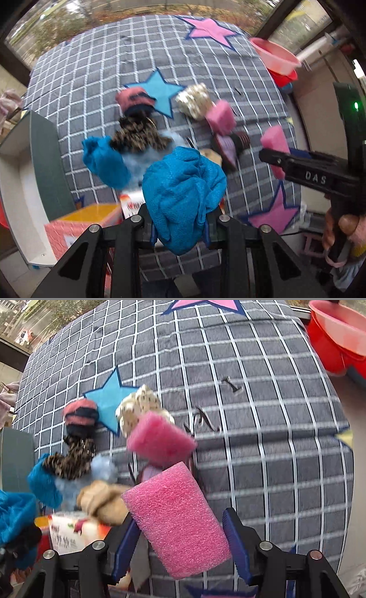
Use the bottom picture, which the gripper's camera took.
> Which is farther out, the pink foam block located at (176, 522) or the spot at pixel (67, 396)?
Probably the spot at pixel (67, 396).
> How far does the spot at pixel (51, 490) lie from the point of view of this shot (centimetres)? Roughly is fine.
Approximately 21cm.
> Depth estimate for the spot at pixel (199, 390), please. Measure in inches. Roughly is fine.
About 9in.
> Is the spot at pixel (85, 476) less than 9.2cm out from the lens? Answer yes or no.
no
